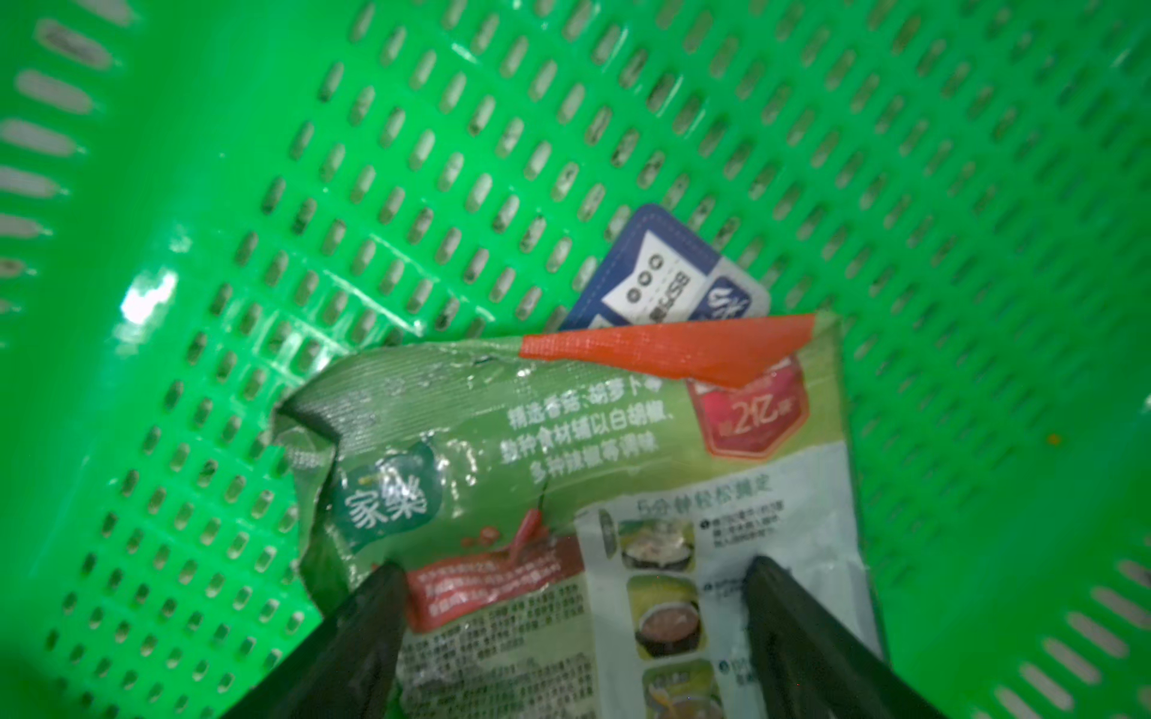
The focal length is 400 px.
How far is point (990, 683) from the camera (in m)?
0.089
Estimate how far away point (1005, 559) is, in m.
0.093
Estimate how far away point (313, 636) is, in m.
0.062
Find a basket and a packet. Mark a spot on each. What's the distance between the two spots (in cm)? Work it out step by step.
Basket: at (293, 183), depth ~ 8.0 cm
Packet: at (573, 477), depth ~ 8.2 cm
Gap in the image plane ~ 7.8 cm
Depth gap = 8.2 - 8.0 = 0.2 cm
Straight-line distance = sqrt(gap in the image plane**2 + depth gap**2) = sqrt(7.8**2 + 0.2**2) = 7.8 cm
